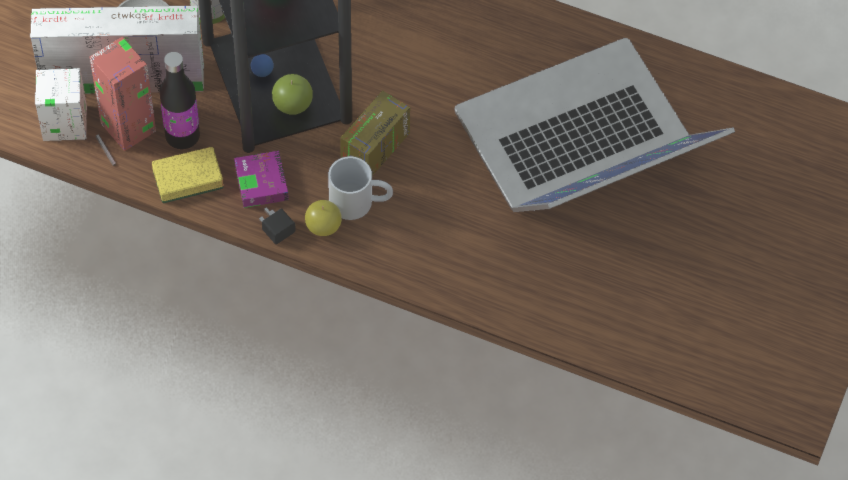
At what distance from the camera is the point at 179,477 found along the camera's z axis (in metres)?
4.810

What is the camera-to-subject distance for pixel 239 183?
4378 mm

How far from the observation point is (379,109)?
4.385 m

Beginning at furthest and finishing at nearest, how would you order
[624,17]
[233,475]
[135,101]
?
[624,17] > [233,475] > [135,101]

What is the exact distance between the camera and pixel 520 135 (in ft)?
14.590

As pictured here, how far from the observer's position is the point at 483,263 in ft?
14.217

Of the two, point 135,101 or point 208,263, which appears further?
point 208,263

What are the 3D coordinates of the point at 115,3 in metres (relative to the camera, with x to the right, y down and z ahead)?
(-0.548, -0.420, 4.587)

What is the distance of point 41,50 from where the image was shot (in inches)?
172.04

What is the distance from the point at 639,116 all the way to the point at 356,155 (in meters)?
0.503

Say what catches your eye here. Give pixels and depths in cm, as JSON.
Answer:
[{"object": "mug", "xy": [354, 187], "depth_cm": 439.9}, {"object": "charger", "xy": [277, 225], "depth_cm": 432.6}]

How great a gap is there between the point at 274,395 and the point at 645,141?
929 mm

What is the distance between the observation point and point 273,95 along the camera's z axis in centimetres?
443.8

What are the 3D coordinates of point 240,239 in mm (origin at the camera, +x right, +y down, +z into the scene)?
(-309, -1, 4350)

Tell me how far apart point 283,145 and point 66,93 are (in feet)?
1.252

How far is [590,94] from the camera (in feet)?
14.738

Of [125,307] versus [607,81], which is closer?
[607,81]
